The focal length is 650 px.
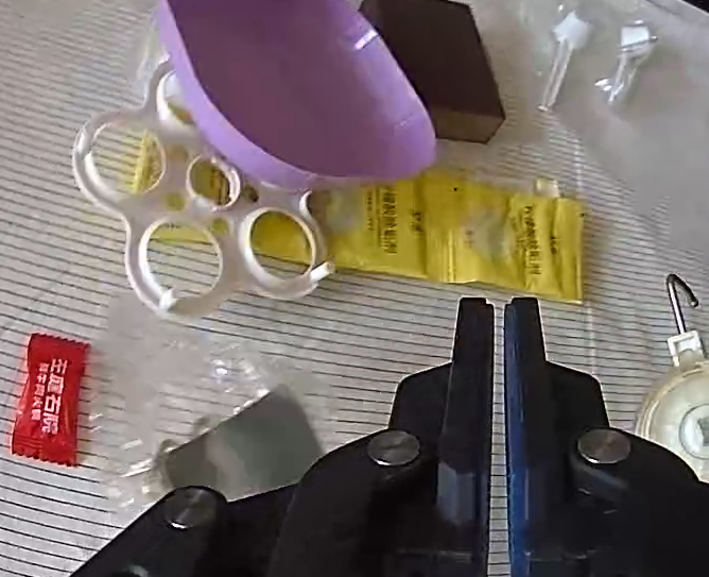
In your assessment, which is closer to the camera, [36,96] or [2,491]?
[2,491]

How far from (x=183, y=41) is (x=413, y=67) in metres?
0.155

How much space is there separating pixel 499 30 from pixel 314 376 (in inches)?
11.35

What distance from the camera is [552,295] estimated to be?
31.6 centimetres

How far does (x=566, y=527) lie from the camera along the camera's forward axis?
0.076m

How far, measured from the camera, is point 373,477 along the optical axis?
8.2cm

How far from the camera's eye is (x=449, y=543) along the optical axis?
0.078 m

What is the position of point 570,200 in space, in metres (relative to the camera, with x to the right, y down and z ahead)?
(0.117, -0.047, 0.340)

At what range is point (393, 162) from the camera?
277mm

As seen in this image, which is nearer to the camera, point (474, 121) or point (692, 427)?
point (692, 427)

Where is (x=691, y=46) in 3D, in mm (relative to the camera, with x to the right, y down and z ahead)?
(311, -220, 521)

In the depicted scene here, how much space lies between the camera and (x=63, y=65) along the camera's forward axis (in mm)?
282

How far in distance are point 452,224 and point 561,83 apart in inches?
7.04

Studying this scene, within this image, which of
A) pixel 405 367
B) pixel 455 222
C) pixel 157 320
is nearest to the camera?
pixel 157 320

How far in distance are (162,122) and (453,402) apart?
213 mm

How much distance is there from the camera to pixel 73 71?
0.926 ft

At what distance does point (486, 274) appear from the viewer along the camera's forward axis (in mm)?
300

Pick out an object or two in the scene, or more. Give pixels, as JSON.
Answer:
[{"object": "clear plastic bag", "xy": [244, 444]}]
